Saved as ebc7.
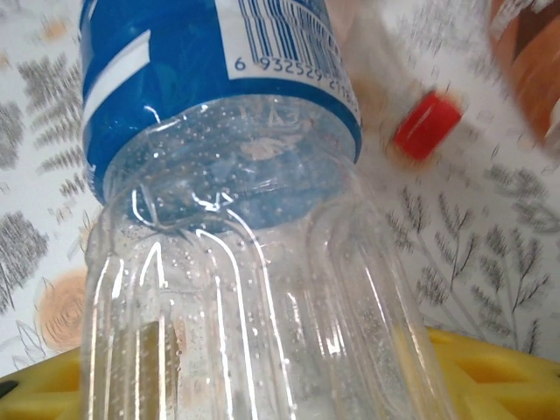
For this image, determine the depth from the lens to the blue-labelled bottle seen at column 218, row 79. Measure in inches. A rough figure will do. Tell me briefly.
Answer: 3 inches.
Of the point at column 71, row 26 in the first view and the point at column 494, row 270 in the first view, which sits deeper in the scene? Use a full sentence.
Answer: The more distant is the point at column 71, row 26 in the first view.
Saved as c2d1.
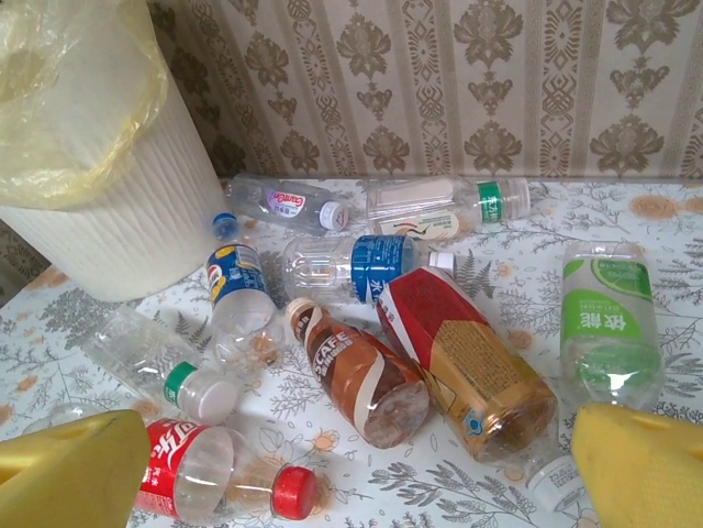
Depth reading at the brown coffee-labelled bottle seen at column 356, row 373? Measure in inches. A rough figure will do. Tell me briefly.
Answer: Maybe 12 inches.
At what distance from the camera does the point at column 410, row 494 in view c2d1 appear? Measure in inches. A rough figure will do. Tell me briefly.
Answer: Roughly 11 inches from the viewpoint.
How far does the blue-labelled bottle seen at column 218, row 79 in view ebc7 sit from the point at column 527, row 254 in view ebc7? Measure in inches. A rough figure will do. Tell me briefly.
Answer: Around 7 inches.
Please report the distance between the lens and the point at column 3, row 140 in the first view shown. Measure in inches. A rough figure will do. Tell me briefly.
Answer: 8 inches.
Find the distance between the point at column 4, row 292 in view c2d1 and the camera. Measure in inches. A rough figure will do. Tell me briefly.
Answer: I'd estimate 25 inches.
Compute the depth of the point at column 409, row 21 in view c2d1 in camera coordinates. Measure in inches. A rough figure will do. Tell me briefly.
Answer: Approximately 18 inches.
